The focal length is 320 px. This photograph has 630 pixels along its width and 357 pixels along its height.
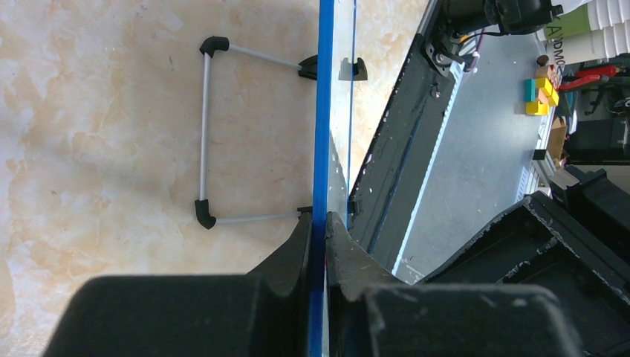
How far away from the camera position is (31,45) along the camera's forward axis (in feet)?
0.638

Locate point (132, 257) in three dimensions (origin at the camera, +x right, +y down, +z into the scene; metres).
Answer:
(-0.139, 0.058, 0.235)

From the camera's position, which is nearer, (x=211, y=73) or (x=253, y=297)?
(x=253, y=297)

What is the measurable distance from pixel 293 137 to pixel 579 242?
0.811ft

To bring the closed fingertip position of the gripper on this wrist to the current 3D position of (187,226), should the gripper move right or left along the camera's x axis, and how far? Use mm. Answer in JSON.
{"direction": "left", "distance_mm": 108}

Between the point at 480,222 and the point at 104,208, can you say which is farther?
the point at 480,222

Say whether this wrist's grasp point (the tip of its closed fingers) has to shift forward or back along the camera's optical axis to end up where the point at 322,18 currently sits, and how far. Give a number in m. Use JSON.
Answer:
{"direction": "back", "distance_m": 0.023}

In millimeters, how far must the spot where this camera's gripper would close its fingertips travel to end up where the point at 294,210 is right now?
181

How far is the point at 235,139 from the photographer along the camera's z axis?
28.4 centimetres

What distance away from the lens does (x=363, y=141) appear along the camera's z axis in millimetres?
394

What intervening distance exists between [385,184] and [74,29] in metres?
0.343

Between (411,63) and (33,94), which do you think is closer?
(33,94)

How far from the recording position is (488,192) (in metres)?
0.622

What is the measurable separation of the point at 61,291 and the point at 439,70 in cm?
50.4

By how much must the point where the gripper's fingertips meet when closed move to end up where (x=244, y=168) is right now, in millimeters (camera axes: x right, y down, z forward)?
(-68, -28, 141)

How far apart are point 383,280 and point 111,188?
220 millimetres

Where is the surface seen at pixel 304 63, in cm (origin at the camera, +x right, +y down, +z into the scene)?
(-1.6, -11.6, 32.4)

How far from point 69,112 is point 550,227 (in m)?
0.277

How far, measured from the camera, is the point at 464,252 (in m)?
0.158

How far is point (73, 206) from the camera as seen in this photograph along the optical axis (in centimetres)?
21.1

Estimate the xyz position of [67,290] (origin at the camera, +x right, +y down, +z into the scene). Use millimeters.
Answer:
(-168, 74, 211)

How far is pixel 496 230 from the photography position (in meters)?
0.151

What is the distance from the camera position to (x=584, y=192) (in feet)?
0.407

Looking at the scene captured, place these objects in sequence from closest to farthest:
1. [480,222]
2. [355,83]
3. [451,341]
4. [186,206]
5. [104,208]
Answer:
[451,341]
[104,208]
[186,206]
[355,83]
[480,222]

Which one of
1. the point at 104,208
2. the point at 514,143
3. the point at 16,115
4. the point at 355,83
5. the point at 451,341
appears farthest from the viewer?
the point at 514,143

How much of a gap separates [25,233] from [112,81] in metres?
0.111

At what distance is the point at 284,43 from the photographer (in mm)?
313
